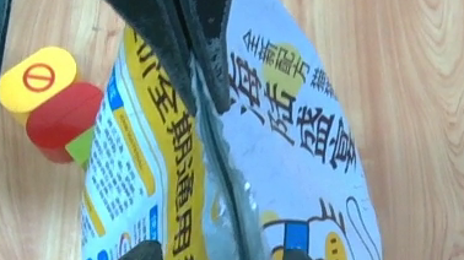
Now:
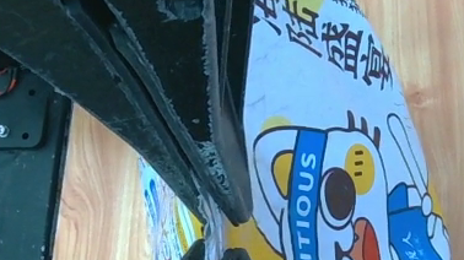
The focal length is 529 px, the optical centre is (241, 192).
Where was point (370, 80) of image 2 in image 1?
[335, 163]
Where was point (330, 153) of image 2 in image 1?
[313, 245]
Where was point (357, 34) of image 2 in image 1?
[329, 118]
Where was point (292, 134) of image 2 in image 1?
[281, 228]
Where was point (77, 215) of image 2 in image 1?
out of view
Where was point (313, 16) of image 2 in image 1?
[291, 100]
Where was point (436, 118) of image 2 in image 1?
[370, 178]
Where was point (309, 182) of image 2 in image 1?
out of view
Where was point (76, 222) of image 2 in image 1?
out of view
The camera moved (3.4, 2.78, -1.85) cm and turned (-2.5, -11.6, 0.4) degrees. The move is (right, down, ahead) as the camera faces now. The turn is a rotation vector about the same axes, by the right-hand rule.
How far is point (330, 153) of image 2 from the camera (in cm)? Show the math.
Match in image 1: (313, 245)
Lens distortion: small
Without the rotation = (313, 245) rotated by (2.5, 11.6, -0.4) degrees = (427, 223)
Shift in x = 427 - 330 = 97 px
Pixels from centre = 427 - 241 = 186 px
Depth = (focal length × move right - pixels from centre × move ahead) / shift = (529 × 3.4 - 186 × (-1.85)) / 97 = (1798.6 - (-344.1)) / 97 = 2142.7 / 97 = 22.1 cm
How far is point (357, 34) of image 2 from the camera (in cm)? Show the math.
Match in image 1: (329, 118)
Lens distortion: small
Without the rotation = (329, 118) rotated by (2.5, 11.6, -0.4) degrees = (445, 88)
Shift in x = 445 - 357 = 88 px
Pixels from centre = 445 - 241 = 204 px
Depth = (focal length × move right - pixels from centre × move ahead) / shift = (529 × 3.4 - 204 × (-1.85)) / 88 = (1798.6 - (-377.4)) / 88 = 2176 / 88 = 24.7 cm
